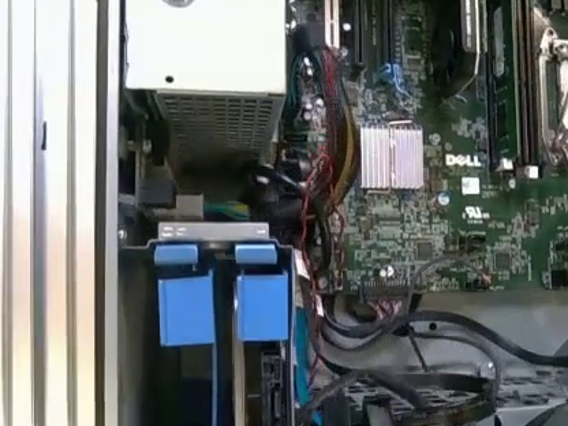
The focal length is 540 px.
- Guess how far the surface at 514,194 is from the lens. Reply in plain English.
- The image puts the surface at 514,194 at a depth of 0.380 m.
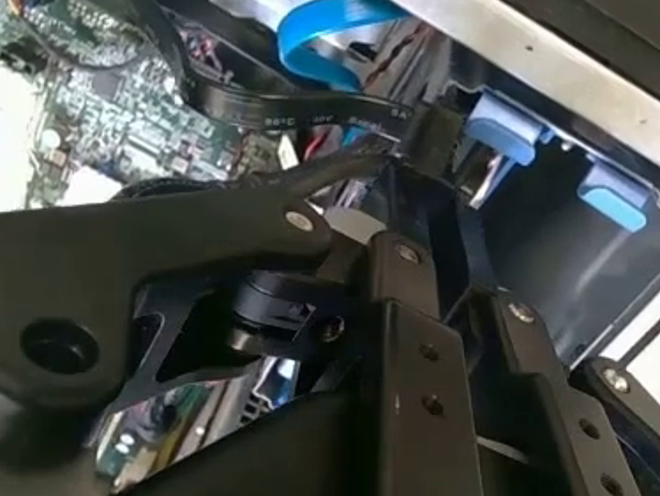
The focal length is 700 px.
- Guess how far the surface at 364,477 is from the lens. Reply in plain English.
- The image puts the surface at 364,477 at a depth of 0.075 m.
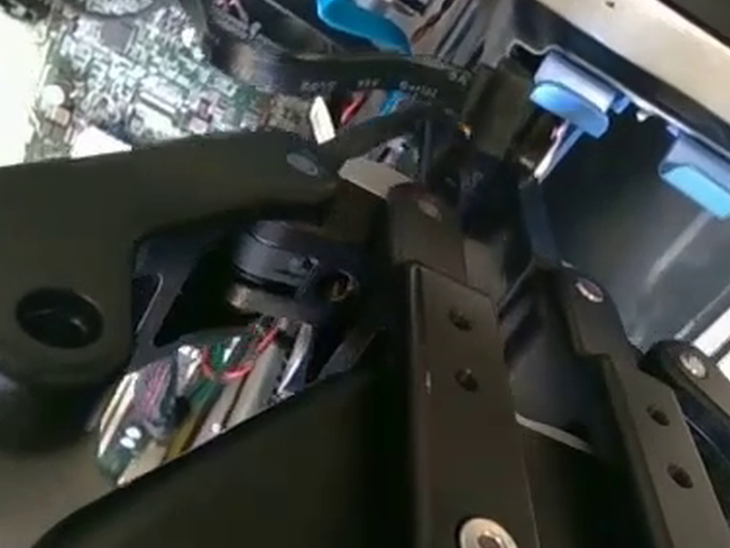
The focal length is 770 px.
- Guess how far the surface at 299,287 is from the lens. Reply in plain English.
- The image puts the surface at 299,287 at a depth of 0.112 m.
